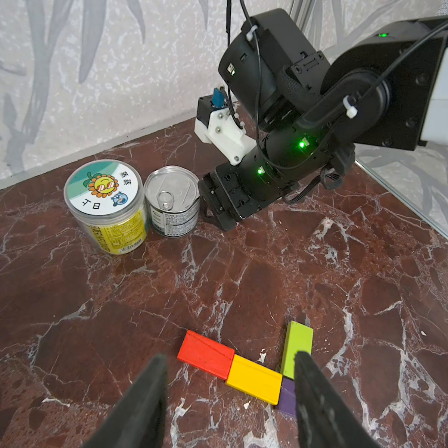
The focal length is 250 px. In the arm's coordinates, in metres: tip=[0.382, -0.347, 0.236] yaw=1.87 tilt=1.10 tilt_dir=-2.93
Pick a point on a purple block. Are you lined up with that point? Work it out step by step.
Purple block: at (286, 405)
Spot straight below the gripper: (196, 399)
Gap right in the image ≈ 0.097 m
Gap up in the image ≈ -0.006 m
Image right, in the arm's axes = (cos(yaw), sin(yaw)) = (cos(1.87), sin(1.87)) = (-0.295, 0.956)
Image up, in the arm's axes = (-sin(yaw), cos(yaw)) = (-0.956, -0.295)
Move = gap right × image right + gap up × image up = 0.097 × (-0.295, 0.956) + (-0.006) × (-0.956, -0.295) = (-0.023, 0.095) m
New position = tip + move = (0.382, -0.347) + (-0.023, 0.095) = (0.359, -0.252) m
Length of the move = √((-0.023)² + 0.095²) = 0.098 m
Lined up (within 0.02 m)? 0.098 ≥ 0.02, so no
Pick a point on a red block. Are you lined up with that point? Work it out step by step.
Red block: at (204, 353)
Spot straight below the gripper: (196, 399)
Gap right in the image ≈ 0.004 m
Gap up in the image ≈ 0.040 m
Image right, in the arm's axes = (cos(yaw), sin(yaw)) = (cos(1.87), sin(1.87)) = (-0.295, 0.956)
Image up, in the arm's axes = (-sin(yaw), cos(yaw)) = (-0.956, -0.295)
Move = gap right × image right + gap up × image up = 0.004 × (-0.295, 0.956) + 0.040 × (-0.956, -0.295) = (-0.039, -0.008) m
New position = tip + move = (0.382, -0.347) + (-0.039, -0.008) = (0.343, -0.355) m
Length of the move = √((-0.039)² + (-0.008)²) = 0.040 m
Lined up (within 0.02 m)? 0.040 ≥ 0.02, so no
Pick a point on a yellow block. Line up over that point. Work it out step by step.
Yellow block: at (251, 378)
Spot straight below the gripper: (196, 399)
Gap right in the image ≈ 0.058 m
Gap up in the image ≈ 0.018 m
Image right, in the arm's axes = (cos(yaw), sin(yaw)) = (cos(1.87), sin(1.87)) = (-0.295, 0.956)
Image up, in the arm's axes = (-sin(yaw), cos(yaw)) = (-0.956, -0.295)
Move = gap right × image right + gap up × image up = 0.058 × (-0.295, 0.956) + 0.018 × (-0.956, -0.295) = (-0.034, 0.050) m
New position = tip + move = (0.382, -0.347) + (-0.034, 0.050) = (0.348, -0.297) m
Length of the move = √((-0.034)² + 0.050²) = 0.060 m
Lined up before moving (within 0.02 m)? 0.060 ≥ 0.02, so no
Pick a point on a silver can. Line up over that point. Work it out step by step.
Silver can: at (171, 182)
Spot straight below the gripper: (196, 399)
Gap right in the image ≈ -0.056 m
Gap up in the image ≈ 0.229 m
Image right, in the arm's axes = (cos(yaw), sin(yaw)) = (cos(1.87), sin(1.87)) = (-0.295, 0.956)
Image up, in the arm's axes = (-sin(yaw), cos(yaw)) = (-0.956, -0.295)
Move = gap right × image right + gap up × image up = -0.056 × (-0.295, 0.956) + 0.229 × (-0.956, -0.295) = (-0.202, -0.121) m
New position = tip + move = (0.382, -0.347) + (-0.202, -0.121) = (0.180, -0.468) m
Length of the move = √((-0.202)² + (-0.121)²) = 0.235 m
Lined up before moving (within 0.02 m)? 0.235 ≥ 0.02, so no
